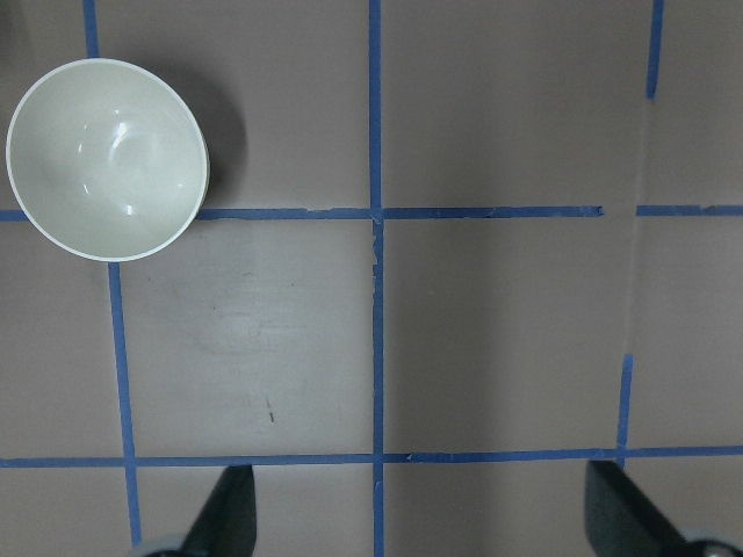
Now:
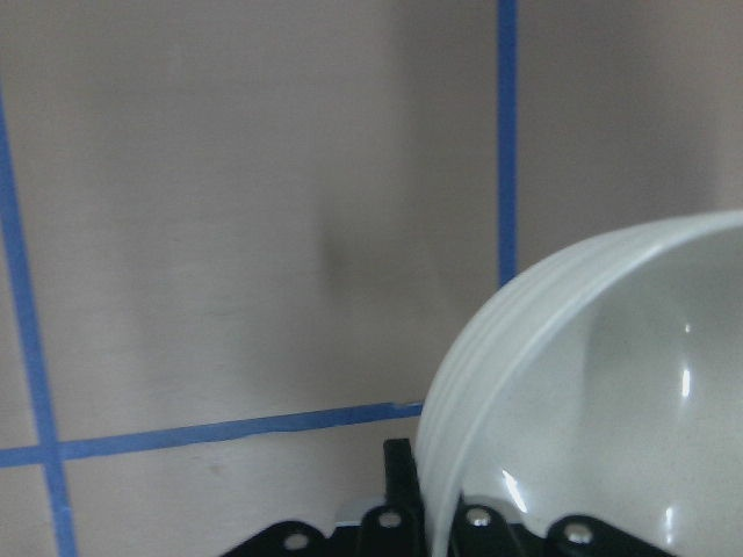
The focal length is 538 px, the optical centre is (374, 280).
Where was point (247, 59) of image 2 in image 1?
out of view
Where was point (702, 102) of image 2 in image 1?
[493, 40]
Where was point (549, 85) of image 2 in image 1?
[397, 23]
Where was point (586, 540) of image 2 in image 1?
on the gripper
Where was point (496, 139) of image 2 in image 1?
[364, 53]
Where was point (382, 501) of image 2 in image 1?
on the gripper
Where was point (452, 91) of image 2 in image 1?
[338, 23]
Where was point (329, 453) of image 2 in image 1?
[256, 237]
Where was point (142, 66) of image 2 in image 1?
out of view
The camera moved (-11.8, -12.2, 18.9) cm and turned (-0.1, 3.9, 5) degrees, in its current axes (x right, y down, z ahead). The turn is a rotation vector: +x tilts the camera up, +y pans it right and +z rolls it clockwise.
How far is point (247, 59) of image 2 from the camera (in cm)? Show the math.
Match in image 1: out of view, so can't triangulate
Estimated depth ~ 25.1 cm
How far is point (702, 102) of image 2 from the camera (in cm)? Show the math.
Match in image 1: (493, 40)
Lens distortion: small
With the camera's turn undone = (493, 40) rotated by (0.1, -3.9, -5) degrees = (434, 34)
Parallax in x = 434 - 702 = -268 px
Pixels from centre = 434 - 374 = 60 px
Depth = (focal length * move right - pixels from centre * move ahead) / parallax = (538 * (-11.8) - 60 * 18.9) / (-268) = (-6348.4 - 1134) / (-268) = -7482.4 / (-268) = 27.9 cm
